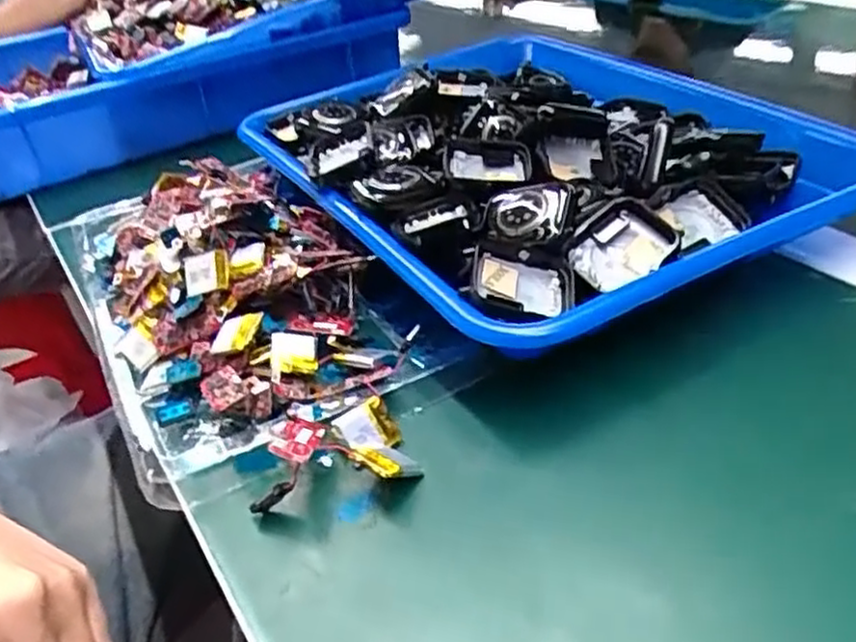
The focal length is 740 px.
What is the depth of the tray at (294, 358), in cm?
36.7
